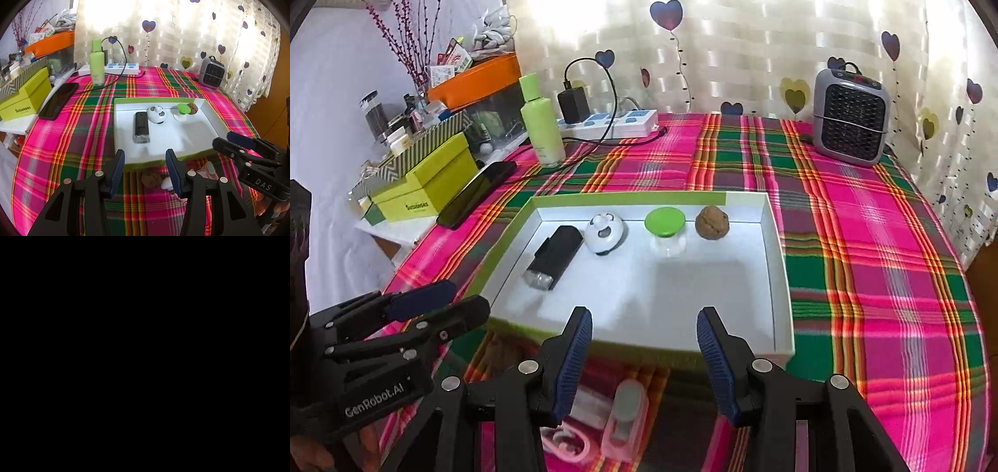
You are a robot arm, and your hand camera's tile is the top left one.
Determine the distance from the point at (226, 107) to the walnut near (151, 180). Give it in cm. 39.0
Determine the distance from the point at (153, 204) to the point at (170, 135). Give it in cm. 13.4
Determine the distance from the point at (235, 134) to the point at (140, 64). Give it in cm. 51.8
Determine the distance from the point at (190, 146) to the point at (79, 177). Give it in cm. 20.8
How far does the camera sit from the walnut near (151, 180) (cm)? 13.8
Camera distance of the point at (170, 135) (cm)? 22.0
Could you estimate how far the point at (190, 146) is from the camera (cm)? 20.6
